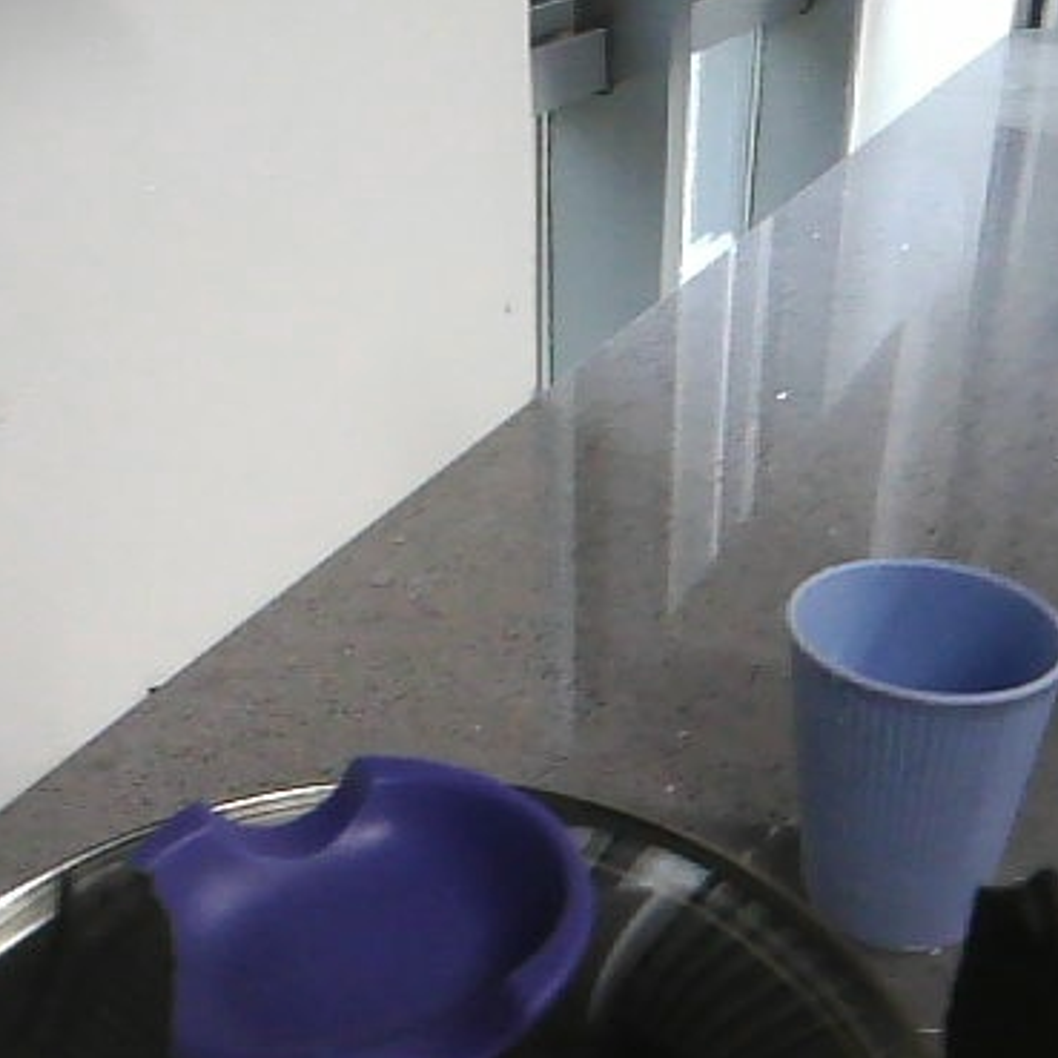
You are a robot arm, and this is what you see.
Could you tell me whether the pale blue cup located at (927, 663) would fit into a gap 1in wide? no
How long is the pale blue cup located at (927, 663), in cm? 12.0cm
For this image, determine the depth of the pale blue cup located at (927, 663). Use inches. 17.9in
